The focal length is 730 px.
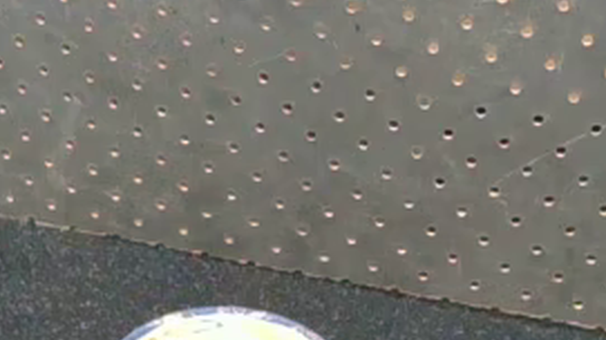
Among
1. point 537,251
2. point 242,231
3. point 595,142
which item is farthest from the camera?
point 242,231

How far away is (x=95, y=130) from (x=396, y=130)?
0.16 metres

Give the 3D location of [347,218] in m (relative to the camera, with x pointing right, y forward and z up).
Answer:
(0.023, 0.370, -0.025)

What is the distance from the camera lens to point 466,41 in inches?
12.67

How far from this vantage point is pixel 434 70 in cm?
33.0

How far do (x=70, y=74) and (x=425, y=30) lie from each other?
0.597ft

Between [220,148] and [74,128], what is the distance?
3.19 inches

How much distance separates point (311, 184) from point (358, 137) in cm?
3.6

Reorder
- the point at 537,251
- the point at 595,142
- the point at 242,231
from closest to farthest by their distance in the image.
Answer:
the point at 595,142
the point at 537,251
the point at 242,231

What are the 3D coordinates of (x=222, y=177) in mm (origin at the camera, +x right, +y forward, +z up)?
(-41, 380, -4)

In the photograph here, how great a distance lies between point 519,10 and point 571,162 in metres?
0.07

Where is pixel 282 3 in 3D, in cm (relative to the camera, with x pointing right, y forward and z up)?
(-0.9, 33.7, 7.6)

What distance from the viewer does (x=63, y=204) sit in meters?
0.41

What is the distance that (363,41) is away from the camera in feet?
1.09

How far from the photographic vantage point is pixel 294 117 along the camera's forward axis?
357 mm

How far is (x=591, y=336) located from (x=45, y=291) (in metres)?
0.27

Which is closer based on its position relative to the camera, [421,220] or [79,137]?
[421,220]

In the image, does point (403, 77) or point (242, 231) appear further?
point (242, 231)

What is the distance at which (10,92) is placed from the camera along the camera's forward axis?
0.39 metres

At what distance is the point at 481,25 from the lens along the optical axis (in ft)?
1.04

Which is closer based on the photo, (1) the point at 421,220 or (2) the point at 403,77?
(2) the point at 403,77

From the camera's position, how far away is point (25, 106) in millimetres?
393

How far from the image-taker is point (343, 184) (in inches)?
14.31
